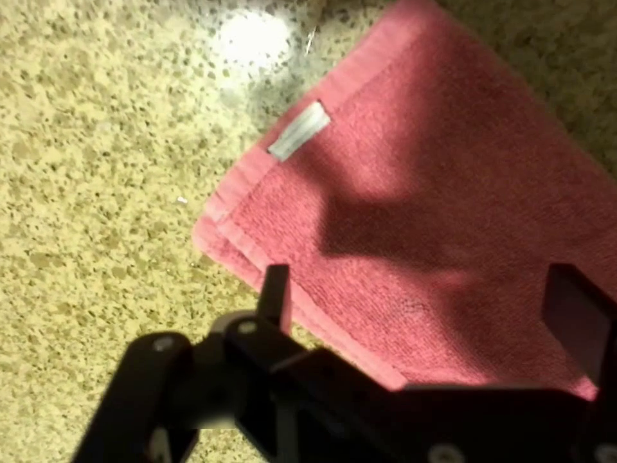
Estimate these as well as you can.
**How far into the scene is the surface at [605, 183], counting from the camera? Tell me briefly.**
It's 18.6 cm away.

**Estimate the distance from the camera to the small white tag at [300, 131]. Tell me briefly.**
19.6 cm or so.

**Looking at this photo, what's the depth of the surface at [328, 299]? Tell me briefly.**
I'd say 22.7 cm.

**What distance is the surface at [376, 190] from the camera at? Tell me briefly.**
20.3 cm, roughly.

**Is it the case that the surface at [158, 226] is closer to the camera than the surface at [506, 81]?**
No

